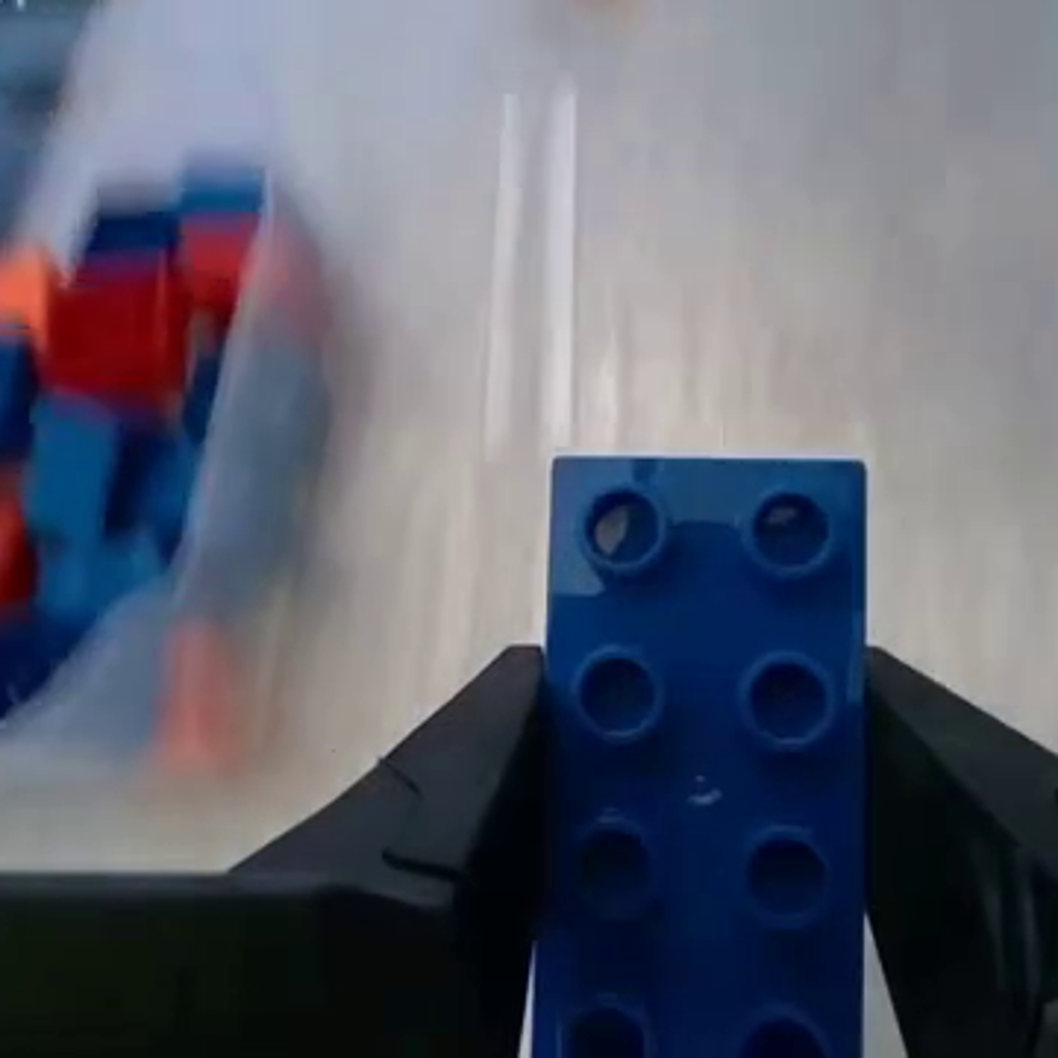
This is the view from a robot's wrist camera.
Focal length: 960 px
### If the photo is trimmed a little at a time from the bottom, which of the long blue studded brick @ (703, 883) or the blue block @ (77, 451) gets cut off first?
the long blue studded brick

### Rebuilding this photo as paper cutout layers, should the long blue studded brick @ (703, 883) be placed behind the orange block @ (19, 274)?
no

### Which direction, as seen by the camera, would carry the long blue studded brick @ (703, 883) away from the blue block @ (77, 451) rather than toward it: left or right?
right

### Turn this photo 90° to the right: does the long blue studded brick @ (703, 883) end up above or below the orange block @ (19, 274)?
below

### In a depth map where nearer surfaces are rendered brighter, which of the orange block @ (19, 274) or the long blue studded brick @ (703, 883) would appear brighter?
the long blue studded brick

